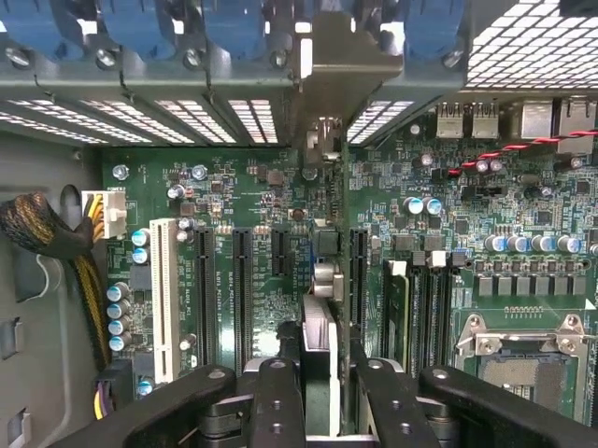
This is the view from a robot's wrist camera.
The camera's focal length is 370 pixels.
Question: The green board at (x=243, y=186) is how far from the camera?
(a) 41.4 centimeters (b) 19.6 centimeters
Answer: (b)

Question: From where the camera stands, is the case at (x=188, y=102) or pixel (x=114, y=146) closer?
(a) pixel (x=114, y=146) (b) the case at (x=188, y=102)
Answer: (b)

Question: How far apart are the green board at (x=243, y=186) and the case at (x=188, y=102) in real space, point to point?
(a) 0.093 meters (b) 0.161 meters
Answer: (a)

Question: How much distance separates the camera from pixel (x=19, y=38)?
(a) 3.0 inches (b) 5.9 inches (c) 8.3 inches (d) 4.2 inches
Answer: (a)

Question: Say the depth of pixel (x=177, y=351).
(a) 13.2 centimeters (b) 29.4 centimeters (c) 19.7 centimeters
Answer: (c)

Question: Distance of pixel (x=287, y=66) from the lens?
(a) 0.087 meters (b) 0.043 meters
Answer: (a)

